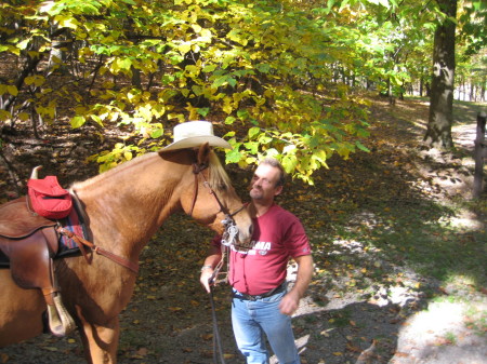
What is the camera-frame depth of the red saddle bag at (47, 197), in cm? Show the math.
Edge pixels: (29, 197), (72, 197)
Physical size across the view ≈ 25.0 cm
Apparent size = 72 − 29 = 43 px
Focal length ≈ 410 px
Depth = focal length × physical size ÷ apparent size = 410 × 25.0 ÷ 43 = 238.4 cm
